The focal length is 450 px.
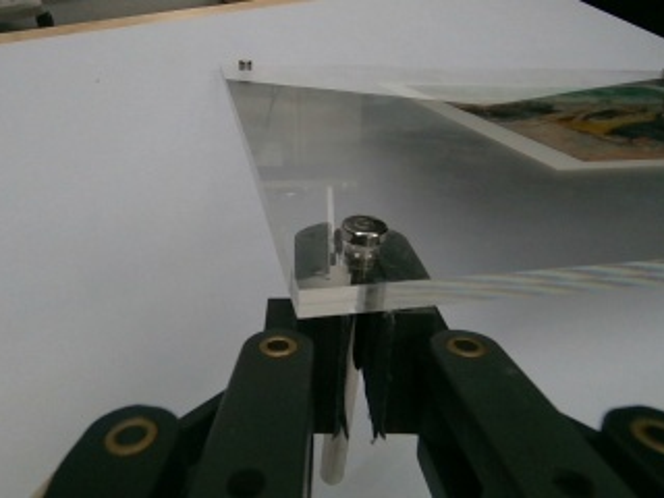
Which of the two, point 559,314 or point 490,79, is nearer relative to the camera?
point 559,314

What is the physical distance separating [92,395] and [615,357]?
0.602ft

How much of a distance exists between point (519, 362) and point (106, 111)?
0.228m

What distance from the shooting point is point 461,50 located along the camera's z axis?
34.0 cm

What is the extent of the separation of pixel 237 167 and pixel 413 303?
156 millimetres

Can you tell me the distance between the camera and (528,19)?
0.404 meters

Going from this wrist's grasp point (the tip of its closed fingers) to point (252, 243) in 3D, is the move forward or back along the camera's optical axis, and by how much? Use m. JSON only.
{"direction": "forward", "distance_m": 0.070}

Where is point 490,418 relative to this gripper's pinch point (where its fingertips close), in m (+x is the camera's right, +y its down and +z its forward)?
(0.019, 0.013, -0.056)

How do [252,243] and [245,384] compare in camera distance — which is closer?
[245,384]

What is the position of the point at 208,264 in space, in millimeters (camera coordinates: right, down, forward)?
(-49, 6, 174)

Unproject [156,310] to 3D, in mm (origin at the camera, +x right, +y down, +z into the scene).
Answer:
(-63, 22, 157)

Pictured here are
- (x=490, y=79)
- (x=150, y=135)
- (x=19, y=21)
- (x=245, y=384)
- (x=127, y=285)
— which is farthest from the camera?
(x=19, y=21)

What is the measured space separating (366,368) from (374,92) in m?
0.229

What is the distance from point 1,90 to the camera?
0.752ft

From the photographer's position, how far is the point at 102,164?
0.663 feet

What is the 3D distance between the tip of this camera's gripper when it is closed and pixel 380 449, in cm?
5.7

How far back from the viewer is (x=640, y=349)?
17.9 cm

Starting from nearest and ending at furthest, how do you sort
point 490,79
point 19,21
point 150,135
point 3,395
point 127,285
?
point 3,395 < point 127,285 < point 150,135 < point 490,79 < point 19,21

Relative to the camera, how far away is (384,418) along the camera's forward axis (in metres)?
0.081

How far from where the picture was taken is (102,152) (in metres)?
0.208

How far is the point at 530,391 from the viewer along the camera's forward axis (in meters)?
0.063

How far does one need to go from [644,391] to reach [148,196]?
20.7 cm

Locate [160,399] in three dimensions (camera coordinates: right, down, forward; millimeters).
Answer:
(-53, 47, 136)

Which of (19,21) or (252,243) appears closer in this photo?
(252,243)

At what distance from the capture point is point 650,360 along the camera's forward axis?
176mm

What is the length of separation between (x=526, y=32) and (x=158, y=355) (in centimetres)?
38.6

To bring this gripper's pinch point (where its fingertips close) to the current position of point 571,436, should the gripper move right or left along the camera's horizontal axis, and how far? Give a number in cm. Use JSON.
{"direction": "right", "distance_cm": 2.7}
